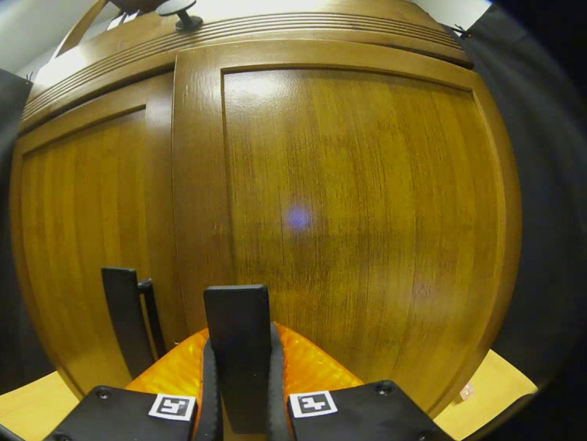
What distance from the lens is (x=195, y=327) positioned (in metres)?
0.150

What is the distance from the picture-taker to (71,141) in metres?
0.161

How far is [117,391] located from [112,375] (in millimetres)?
231

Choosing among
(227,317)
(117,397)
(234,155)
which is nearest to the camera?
(117,397)

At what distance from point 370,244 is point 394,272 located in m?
0.032

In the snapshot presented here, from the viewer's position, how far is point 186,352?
0.098 m

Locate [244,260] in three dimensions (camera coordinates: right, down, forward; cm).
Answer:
(-3.2, 2.9, 15.8)

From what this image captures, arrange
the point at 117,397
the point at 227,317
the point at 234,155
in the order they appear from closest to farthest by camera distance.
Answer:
the point at 117,397 → the point at 227,317 → the point at 234,155

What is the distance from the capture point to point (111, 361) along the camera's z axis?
0.172 meters

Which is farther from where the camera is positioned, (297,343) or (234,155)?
(234,155)

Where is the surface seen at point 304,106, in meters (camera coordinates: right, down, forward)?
(0.012, -0.090, 0.158)

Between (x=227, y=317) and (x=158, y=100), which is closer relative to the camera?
(x=227, y=317)

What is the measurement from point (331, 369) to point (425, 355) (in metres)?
0.150

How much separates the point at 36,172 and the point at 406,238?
0.372 meters

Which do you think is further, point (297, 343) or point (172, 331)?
point (172, 331)

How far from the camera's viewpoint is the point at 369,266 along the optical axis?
165 millimetres

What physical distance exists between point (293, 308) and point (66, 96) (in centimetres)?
33.9

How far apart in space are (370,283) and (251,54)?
21.0 centimetres

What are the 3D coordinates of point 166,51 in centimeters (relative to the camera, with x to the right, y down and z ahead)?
(-10.8, -18.5, 16.1)

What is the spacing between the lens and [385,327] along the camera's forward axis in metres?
0.169

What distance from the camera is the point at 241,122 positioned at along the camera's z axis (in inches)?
6.09

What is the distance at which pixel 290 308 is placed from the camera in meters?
0.163

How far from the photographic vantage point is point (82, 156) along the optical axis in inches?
6.41
